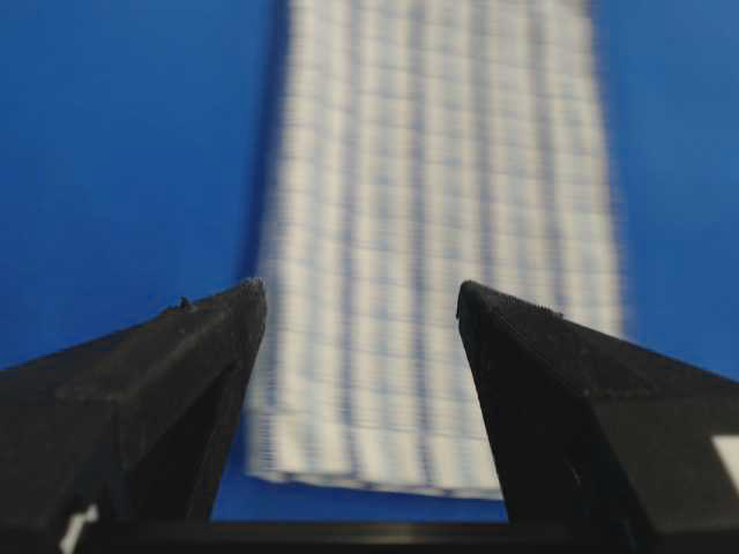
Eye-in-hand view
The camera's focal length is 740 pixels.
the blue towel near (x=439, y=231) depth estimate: 28.3 centimeters
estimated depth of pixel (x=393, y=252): 27.6 centimeters
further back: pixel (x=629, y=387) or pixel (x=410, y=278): Pixel (x=410, y=278)
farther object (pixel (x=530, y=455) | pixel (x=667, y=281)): Pixel (x=667, y=281)
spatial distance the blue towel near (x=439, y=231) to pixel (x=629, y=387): 19.0 centimeters
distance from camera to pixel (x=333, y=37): 29.3 centimeters
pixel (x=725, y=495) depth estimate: 7.2 centimeters
